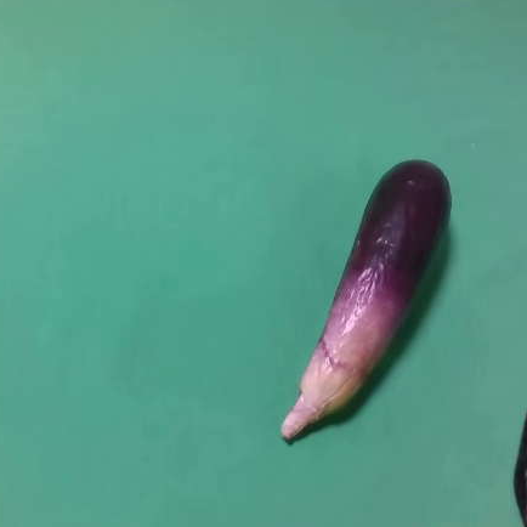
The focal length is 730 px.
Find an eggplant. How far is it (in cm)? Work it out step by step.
Pixel: (403, 224)
Endpoints: (336, 291), (402, 321)
Apparent size = √((402 − 336)² + (321 − 291)²) = 72 px
Real size ≈ 3.4 cm
Distance = focal length × real size ÷ apparent size = 730 × 3.4 ÷ 72 = 34.5 cm
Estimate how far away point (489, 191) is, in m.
0.435
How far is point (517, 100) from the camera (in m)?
0.475
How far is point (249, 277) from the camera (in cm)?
39.5
